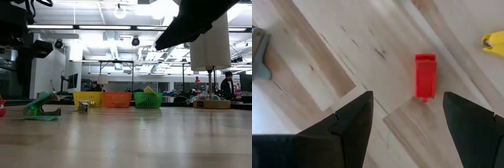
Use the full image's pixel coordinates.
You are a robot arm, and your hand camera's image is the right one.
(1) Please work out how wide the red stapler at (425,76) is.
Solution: 17 millimetres
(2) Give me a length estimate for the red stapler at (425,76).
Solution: 43 millimetres
